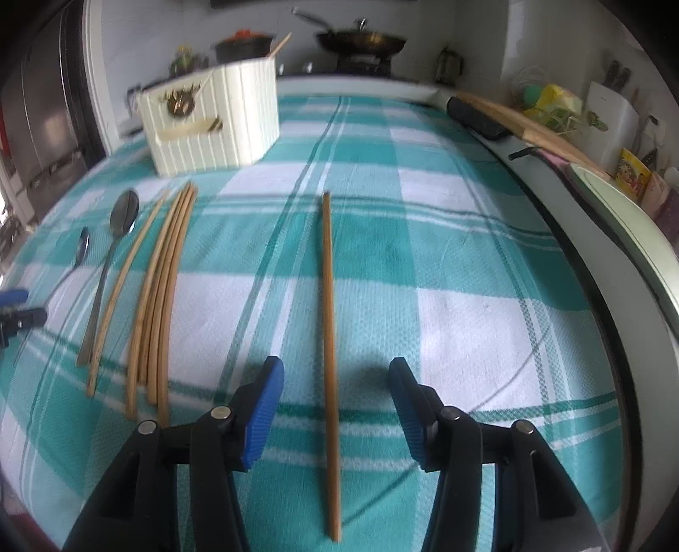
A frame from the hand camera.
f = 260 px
<question>Find the depth of point 422,209. In cm, please.</question>
<answer>Roughly 20.8cm</answer>
<question>From where this photo was taken, how far away is point 143,245 (cm)?</question>
<answer>Roughly 18.2cm</answer>
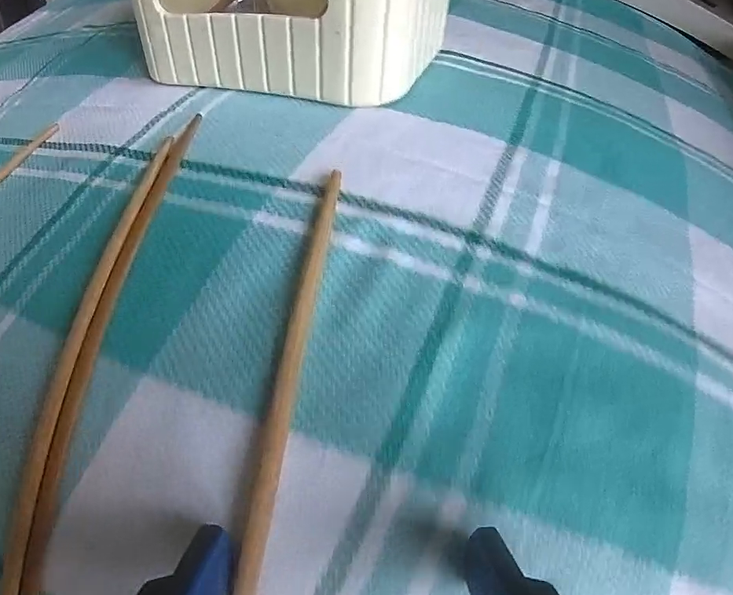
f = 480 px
<question>Find the depth of point 347,106. In cm, please.</question>
<answer>Roughly 23.3cm</answer>
<question>From where this photo was taken, how far away is point 399,192 (cm)?</question>
<answer>Roughly 19.3cm</answer>
